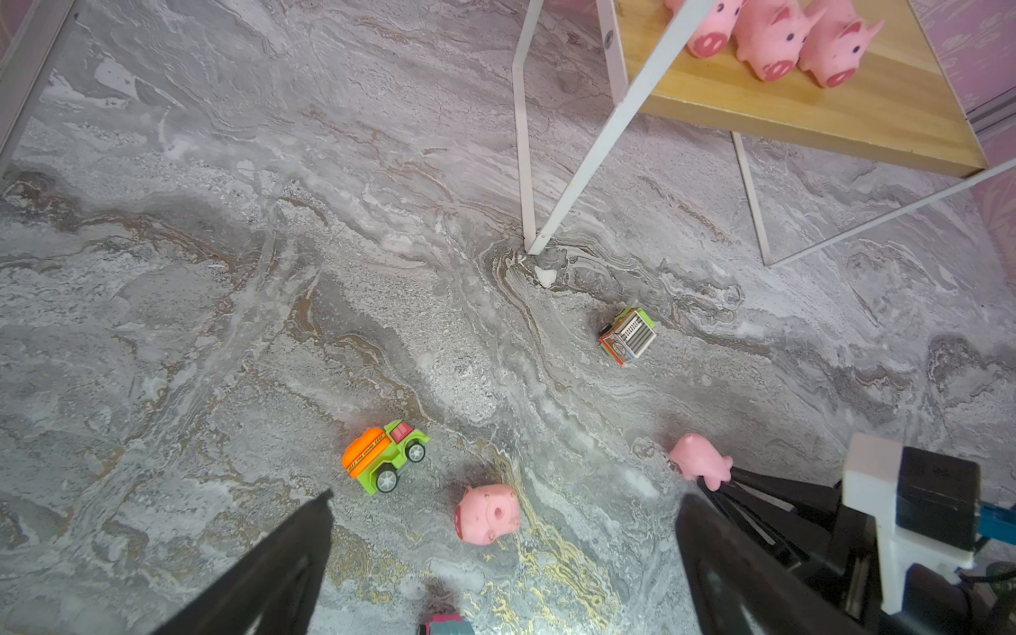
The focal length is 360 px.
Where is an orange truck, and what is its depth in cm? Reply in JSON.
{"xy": [379, 453], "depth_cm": 22.4}
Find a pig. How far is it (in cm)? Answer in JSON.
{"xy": [837, 43], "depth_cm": 19.9}
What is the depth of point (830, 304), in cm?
41.0
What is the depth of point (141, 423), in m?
0.22
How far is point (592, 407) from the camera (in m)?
0.30
